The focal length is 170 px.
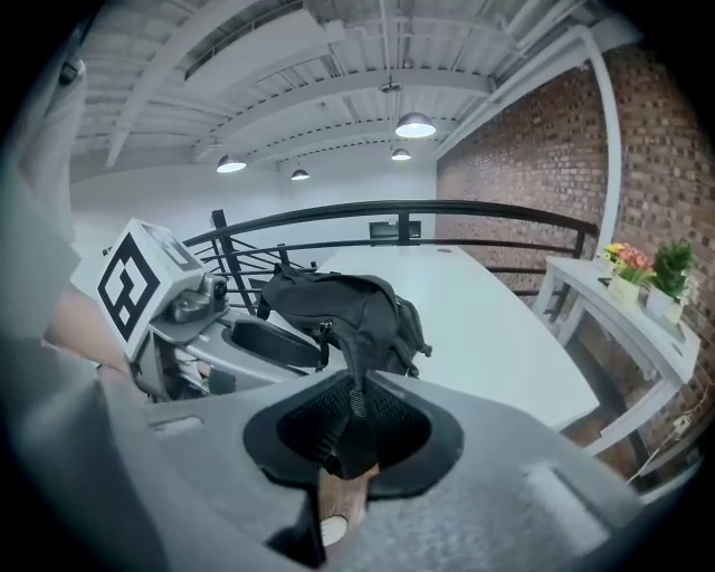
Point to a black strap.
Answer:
[355,384]

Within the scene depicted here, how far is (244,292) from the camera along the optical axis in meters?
1.363

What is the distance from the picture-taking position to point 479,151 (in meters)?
2.114

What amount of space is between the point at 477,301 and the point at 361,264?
0.396 meters

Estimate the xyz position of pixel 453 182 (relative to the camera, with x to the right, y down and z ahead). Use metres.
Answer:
(2.384, -2.646, 3.610)

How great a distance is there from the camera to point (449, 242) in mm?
909

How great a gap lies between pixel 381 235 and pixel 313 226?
8.421 feet

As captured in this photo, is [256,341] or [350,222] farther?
[350,222]

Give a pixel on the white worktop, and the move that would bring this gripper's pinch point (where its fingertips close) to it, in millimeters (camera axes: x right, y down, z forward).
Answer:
(479,325), offset (235, 23, 171)

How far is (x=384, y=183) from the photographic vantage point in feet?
16.900

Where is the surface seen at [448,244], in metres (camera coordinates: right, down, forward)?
(0.522, -0.246, 0.914)

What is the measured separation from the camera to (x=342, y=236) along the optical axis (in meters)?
6.019

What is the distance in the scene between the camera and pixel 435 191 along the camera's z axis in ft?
16.847

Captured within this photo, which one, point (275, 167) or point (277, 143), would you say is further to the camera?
point (275, 167)

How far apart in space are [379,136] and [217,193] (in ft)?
15.365

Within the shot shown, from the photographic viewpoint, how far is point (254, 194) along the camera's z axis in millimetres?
4262

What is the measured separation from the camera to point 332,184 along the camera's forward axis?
5.260m

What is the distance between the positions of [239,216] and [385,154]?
15.870 ft

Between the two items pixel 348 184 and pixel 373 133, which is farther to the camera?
pixel 348 184
